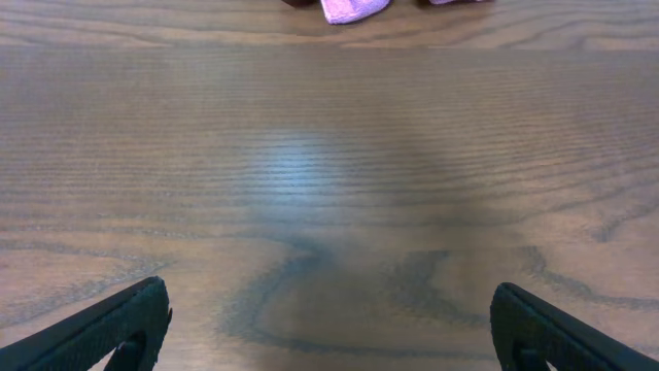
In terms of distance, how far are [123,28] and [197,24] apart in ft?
0.199

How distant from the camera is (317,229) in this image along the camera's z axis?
0.200 m

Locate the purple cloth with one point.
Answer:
[353, 8]

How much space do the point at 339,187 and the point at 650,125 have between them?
0.827ft

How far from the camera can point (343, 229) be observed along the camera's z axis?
7.91 inches

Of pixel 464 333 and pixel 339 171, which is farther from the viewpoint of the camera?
pixel 339 171

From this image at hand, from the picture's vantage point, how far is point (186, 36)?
0.278 metres

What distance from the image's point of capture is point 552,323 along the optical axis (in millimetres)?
70

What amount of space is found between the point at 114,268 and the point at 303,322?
4.22 inches

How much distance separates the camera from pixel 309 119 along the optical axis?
0.241m

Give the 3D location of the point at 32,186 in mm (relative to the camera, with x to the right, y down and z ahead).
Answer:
(-180, 1, 203)

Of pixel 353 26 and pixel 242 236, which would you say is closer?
pixel 242 236

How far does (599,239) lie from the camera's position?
20.7 cm

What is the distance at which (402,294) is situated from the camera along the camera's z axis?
18.4cm

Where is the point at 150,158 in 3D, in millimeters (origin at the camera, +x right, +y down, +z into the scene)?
(-115, -17, 217)

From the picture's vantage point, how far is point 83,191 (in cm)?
20.3

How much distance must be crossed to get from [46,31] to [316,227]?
0.278m

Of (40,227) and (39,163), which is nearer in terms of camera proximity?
(40,227)
